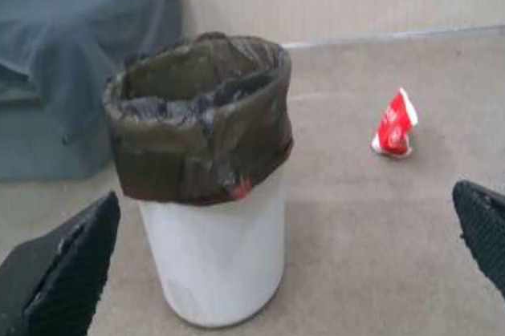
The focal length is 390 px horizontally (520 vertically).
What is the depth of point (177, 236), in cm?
50.0
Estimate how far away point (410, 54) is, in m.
1.314
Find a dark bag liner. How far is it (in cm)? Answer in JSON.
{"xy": [194, 111], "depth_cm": 42.7}
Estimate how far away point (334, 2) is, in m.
1.494
